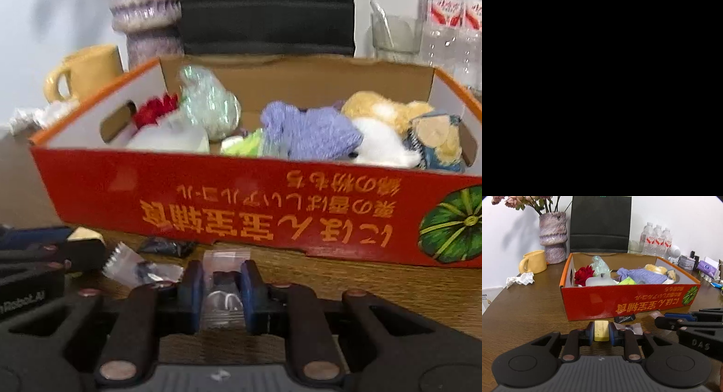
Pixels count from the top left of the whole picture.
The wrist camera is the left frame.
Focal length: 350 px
What's the depth to the red cardboard box at (267, 206)?
Answer:
19.2 centimeters.
What depth would a depth sensor at the camera report for the black wrapped sweet at (165, 247)?
Answer:
21.8 centimeters.
How far back from the lens is the point at (348, 139)?
Answer:
20.3 centimeters.
Next, the distance between the red cardboard box at (267, 206) and the black wrapped sweet at (165, 247).
Answer:
7.4 centimeters.
If I'm looking through this camera, how far away is the point at (356, 249)?
Answer:
19.8 centimeters.
